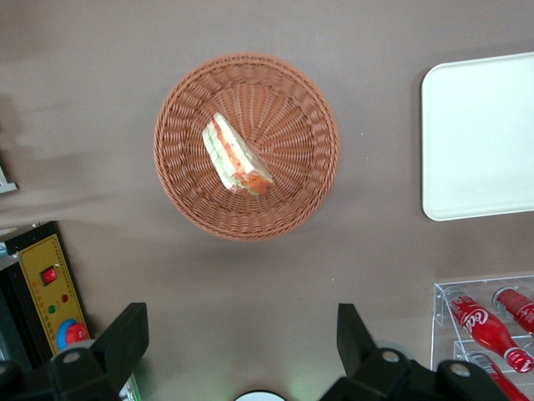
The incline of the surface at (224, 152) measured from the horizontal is 47°.
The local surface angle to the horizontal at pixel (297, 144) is 4°.
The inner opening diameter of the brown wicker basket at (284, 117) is 27.5 centimetres.
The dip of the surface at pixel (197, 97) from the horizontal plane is 53°.
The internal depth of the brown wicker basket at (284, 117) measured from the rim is 4.7 centimetres.
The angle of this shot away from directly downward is 13°.
